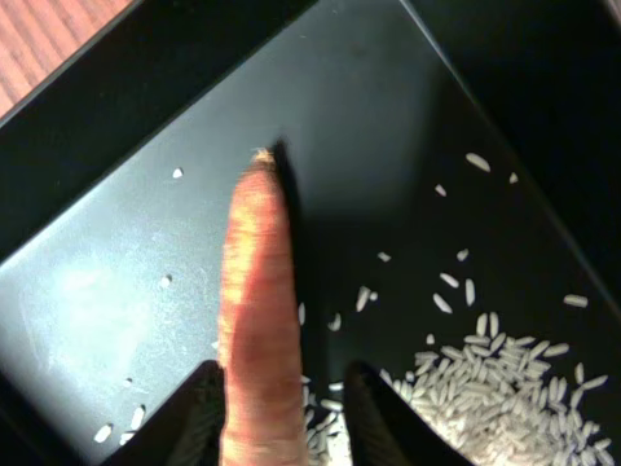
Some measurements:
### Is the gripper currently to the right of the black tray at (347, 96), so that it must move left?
No.

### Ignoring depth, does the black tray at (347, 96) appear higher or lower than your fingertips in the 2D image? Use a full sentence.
In the 2D image, the black tray at (347, 96) appears higher than the fingertips.

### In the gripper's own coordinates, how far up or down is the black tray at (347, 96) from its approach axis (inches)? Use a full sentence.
The up/down move of the end effector in its own frame that lines it up with the black tray at (347, 96) is 2.2in up.

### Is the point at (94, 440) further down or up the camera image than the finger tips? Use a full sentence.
The point at (94, 440) is further down in the camera image.

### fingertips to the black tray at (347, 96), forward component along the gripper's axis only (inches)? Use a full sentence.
Along the gripper's pointing direction, the black tray at (347, 96) lies ahead of the fingertips by 2.0in.

